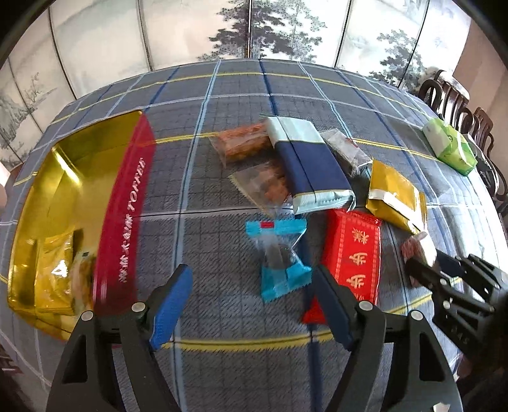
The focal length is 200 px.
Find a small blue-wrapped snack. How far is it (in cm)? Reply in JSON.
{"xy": [284, 273], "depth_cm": 12.7}
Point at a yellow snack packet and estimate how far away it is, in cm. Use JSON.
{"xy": [394, 201], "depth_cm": 15.9}
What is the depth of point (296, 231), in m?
0.136
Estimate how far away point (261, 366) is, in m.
0.108
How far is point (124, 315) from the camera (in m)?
0.062
